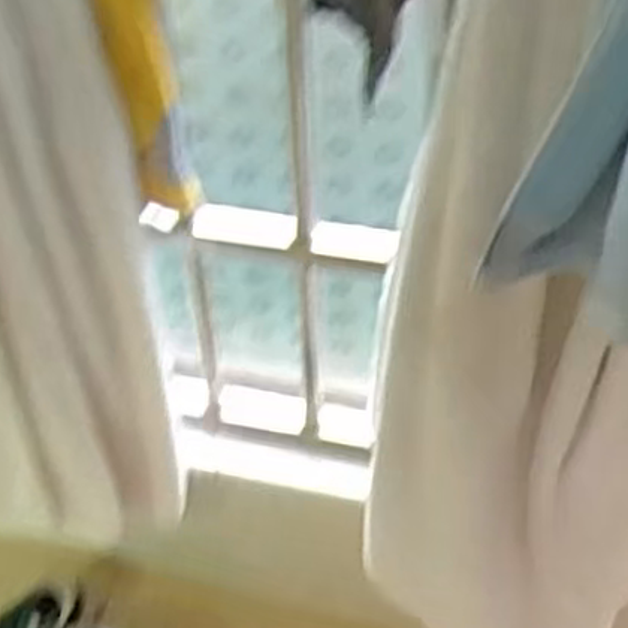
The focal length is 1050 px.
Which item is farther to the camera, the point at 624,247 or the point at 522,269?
the point at 522,269

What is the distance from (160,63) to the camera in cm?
86.6

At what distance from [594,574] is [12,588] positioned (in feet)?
3.12

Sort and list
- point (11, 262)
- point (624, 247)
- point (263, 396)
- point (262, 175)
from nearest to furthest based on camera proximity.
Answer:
point (624, 247), point (11, 262), point (262, 175), point (263, 396)

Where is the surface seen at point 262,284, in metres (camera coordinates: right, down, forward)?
(-0.061, -0.034, 1.226)

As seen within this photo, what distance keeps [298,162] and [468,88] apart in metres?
0.35

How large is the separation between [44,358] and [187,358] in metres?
0.32

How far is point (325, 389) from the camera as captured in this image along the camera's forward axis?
4.317 feet

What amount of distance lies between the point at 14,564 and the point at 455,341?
981 millimetres

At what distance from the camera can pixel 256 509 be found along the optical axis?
4.154 ft

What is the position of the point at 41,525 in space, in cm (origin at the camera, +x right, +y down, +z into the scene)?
(-31.0, 24.1, 117.9)

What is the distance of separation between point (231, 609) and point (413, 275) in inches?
31.18

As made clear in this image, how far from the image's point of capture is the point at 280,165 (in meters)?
1.09

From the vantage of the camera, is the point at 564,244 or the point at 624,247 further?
the point at 564,244

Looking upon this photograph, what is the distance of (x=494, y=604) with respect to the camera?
1056mm

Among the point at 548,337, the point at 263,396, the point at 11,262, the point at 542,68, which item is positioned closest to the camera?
the point at 542,68

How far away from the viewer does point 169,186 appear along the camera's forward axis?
0.96 metres

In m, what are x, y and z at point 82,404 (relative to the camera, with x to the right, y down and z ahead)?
(-0.242, 0.095, 1.087)

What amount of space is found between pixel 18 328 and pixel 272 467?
0.37 metres

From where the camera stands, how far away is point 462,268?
802 millimetres

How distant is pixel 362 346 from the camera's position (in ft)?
4.13

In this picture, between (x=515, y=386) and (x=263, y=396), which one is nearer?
(x=515, y=386)

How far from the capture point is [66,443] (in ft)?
3.64
